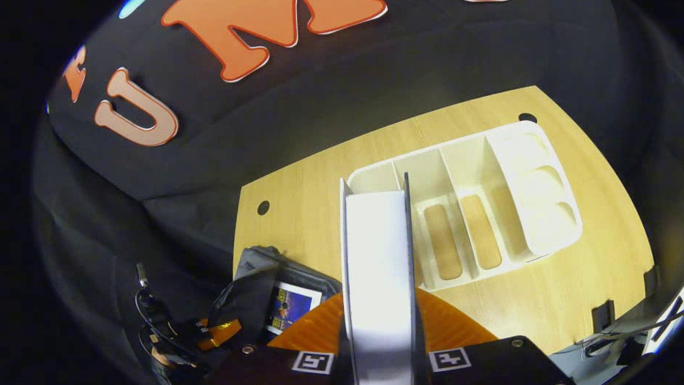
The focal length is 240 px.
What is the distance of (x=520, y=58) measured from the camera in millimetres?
384

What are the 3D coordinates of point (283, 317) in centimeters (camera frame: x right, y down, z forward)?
(-14.6, 32.2, 46.6)

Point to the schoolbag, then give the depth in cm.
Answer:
(262, 284), 43.9 cm

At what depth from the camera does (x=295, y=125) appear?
60.7cm

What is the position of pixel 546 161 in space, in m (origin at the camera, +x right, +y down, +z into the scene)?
(0.306, -0.056, 0.256)

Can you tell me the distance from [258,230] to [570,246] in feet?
2.71

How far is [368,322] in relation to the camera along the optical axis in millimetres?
105

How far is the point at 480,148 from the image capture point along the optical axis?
13.69 inches

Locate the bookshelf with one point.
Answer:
(482, 203)

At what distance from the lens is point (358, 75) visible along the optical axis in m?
0.47

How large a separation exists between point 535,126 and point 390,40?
33.2 centimetres

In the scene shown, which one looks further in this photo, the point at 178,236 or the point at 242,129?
the point at 178,236

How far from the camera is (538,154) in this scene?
0.27m

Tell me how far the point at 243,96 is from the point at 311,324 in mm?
536

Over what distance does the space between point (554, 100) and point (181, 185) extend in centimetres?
146.3

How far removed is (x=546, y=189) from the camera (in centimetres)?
25.1

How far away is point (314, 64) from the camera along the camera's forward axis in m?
0.42

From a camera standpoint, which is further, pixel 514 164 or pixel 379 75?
pixel 379 75
